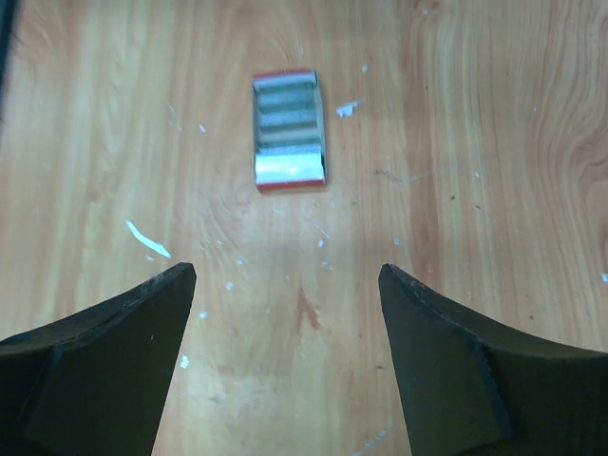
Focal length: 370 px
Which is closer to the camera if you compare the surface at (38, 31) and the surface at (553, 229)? surface at (553, 229)
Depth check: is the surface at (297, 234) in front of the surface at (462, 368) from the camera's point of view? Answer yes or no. no
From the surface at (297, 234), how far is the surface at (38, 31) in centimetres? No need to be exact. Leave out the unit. 23
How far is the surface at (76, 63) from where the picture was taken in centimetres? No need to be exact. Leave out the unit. 24
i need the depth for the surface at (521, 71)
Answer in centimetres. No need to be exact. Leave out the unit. 21
